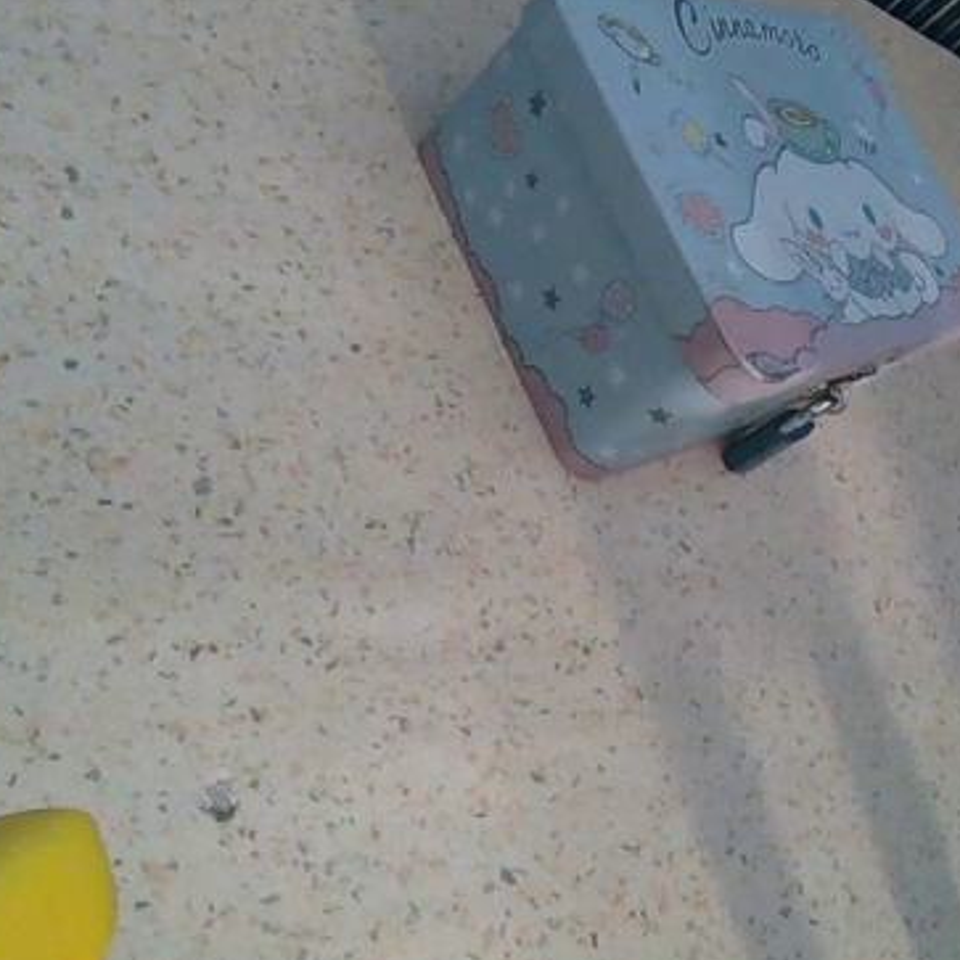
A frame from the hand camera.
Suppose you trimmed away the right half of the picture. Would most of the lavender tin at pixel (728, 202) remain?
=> No
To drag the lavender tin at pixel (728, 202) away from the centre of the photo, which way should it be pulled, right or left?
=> Right
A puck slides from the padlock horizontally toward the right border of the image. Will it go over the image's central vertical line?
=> No
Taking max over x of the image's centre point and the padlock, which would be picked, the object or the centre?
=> The object
